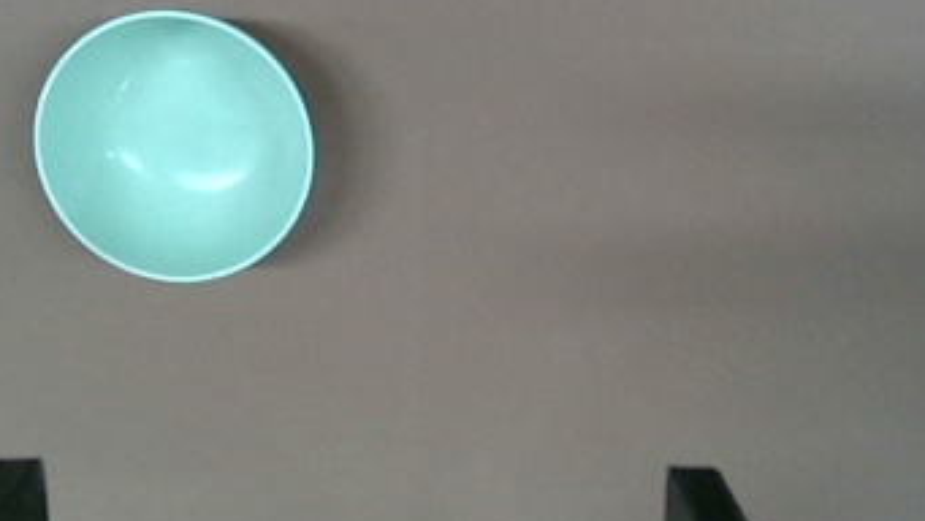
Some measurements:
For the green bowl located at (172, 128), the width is 13.5cm.
